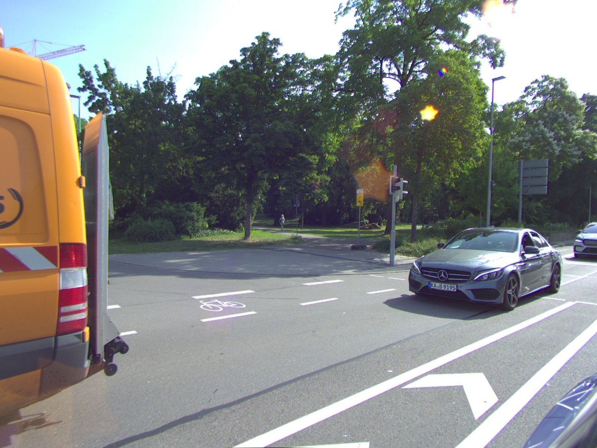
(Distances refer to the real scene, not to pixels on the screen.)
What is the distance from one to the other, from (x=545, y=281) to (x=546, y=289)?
84 cm

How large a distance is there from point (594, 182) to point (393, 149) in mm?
29960

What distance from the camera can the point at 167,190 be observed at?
92.3 ft

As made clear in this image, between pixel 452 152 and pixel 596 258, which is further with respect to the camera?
pixel 452 152

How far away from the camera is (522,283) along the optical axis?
7222 mm

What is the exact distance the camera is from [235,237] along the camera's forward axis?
2276 centimetres

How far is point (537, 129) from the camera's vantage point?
26321mm

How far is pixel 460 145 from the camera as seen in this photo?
60.8ft

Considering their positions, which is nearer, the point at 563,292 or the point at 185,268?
the point at 563,292

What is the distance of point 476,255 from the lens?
7060 mm

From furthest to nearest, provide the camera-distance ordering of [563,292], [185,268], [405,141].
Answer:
[405,141], [185,268], [563,292]

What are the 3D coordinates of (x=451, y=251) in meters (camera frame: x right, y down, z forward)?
(2.97, 0.52, 7.52)

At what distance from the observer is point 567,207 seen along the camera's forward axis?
40.7 m

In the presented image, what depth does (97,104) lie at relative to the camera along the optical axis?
111 inches

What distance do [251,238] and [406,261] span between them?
10.7 meters

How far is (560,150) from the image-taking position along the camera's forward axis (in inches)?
1039

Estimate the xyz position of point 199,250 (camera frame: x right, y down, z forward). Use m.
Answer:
(-4.74, 1.19, 17.22)

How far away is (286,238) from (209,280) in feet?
50.5

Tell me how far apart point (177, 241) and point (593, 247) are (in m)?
19.0

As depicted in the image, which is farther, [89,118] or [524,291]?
[524,291]

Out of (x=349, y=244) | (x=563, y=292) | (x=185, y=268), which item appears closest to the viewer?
(x=563, y=292)

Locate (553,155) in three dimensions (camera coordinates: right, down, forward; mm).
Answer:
(17297, -4510, 26617)

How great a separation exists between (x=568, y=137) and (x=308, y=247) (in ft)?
76.2
